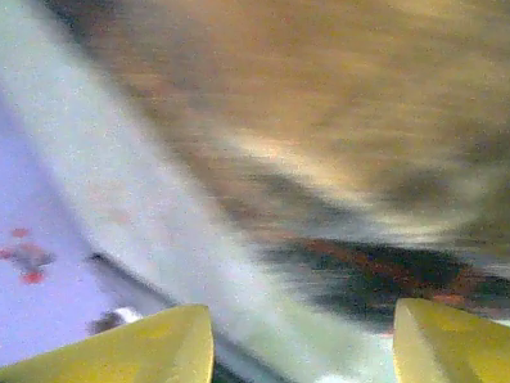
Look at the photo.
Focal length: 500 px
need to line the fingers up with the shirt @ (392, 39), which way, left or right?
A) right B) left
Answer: A) right
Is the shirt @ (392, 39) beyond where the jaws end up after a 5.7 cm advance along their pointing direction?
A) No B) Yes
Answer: A) No
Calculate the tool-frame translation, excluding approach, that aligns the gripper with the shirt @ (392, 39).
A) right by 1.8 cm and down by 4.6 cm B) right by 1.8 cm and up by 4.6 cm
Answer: B) right by 1.8 cm and up by 4.6 cm
